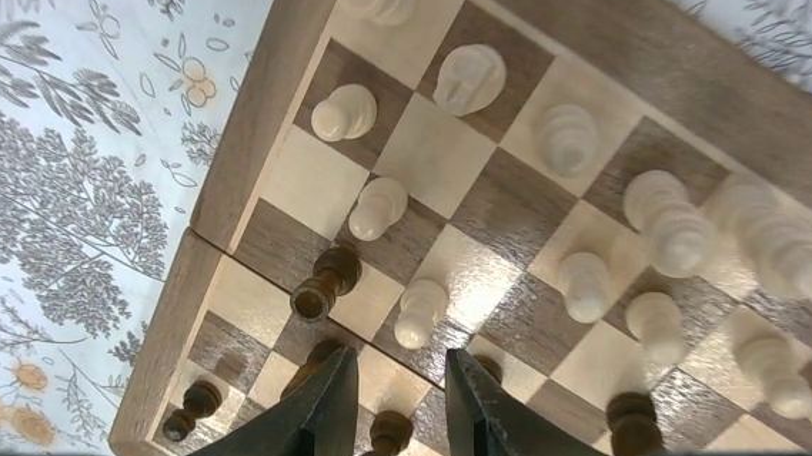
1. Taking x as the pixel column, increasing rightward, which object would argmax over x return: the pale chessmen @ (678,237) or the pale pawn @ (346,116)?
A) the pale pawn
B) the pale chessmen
B
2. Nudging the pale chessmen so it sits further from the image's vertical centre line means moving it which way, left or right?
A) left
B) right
B
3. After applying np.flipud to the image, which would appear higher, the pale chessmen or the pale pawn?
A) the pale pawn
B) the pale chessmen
B
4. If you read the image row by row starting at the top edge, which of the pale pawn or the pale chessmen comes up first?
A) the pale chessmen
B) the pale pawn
B
